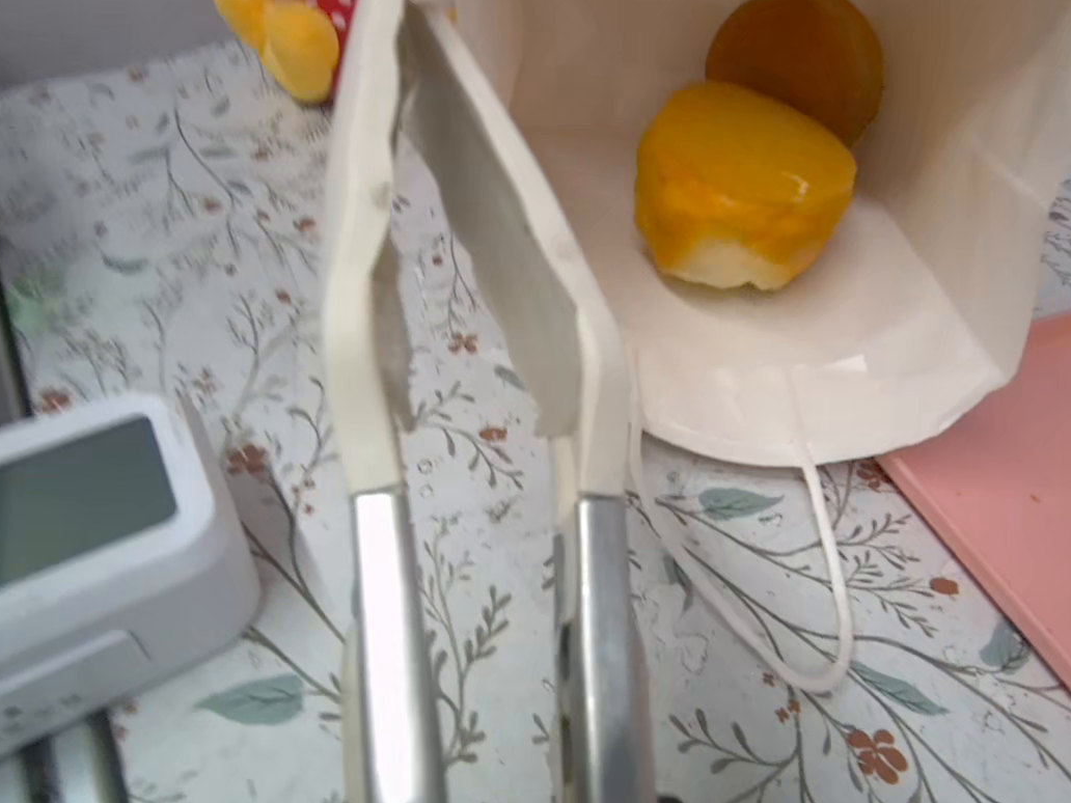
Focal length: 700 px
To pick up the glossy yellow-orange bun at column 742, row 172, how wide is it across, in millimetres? 83 millimetres
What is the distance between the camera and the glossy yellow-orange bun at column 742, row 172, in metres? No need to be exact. 0.27 metres
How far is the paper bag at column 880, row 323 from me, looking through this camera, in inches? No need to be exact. 11 inches
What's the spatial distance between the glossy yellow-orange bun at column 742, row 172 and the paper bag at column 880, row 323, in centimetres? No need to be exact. 8 centimetres
